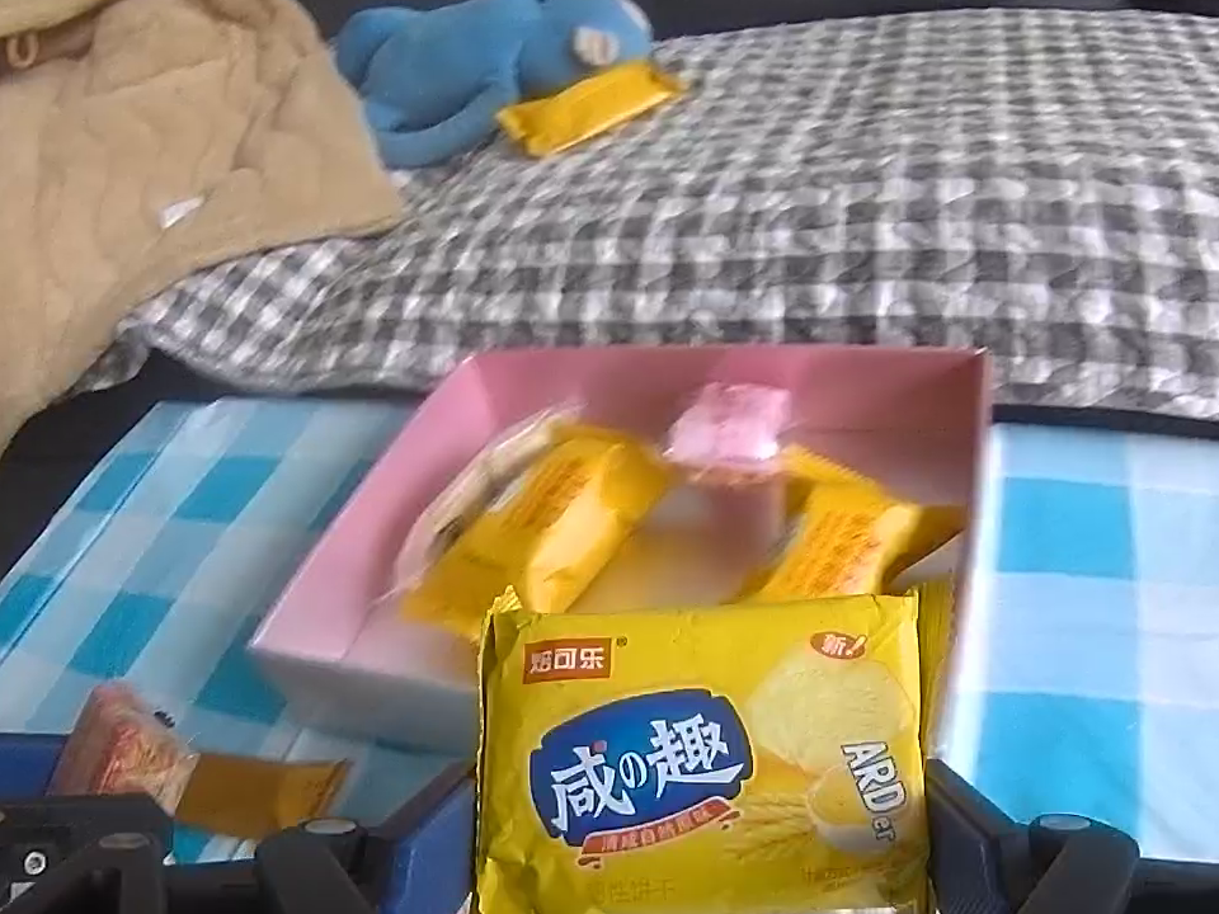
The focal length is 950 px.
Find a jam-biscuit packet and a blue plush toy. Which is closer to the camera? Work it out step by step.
Jam-biscuit packet: at (672, 767), depth: about 12.8 cm
Blue plush toy: at (432, 74), depth: about 70.6 cm
Comparison: 12.8 < 70.6
Closer: jam-biscuit packet
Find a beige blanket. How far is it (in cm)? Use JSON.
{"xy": [85, 131], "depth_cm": 67.1}
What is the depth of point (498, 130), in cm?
71.2
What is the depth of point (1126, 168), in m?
0.407
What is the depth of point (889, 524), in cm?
31.4
